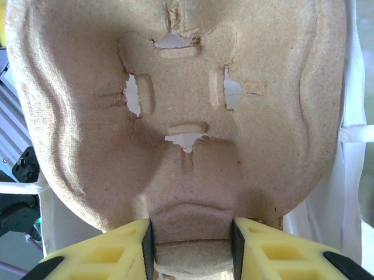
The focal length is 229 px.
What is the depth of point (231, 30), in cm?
8.8
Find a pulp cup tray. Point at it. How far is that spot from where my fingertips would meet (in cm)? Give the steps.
Where the fingertips would meet: at (192, 229), depth ≈ 9.3 cm
Pulp cup tray: at (187, 117), depth ≈ 10.8 cm
Ahead = object depth - fingertip depth = 10.8 - 9.3 = 1.5 cm
Right of the fingertips ≈ -0.2 cm
Down from the fingertips ≈ -4.7 cm
Distance = √(ahead² + right² + down²) = √(1.5² + (-0.2)² + (-4.7)²) = 4.9 cm
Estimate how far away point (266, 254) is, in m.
0.062
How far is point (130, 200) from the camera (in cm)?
9.2
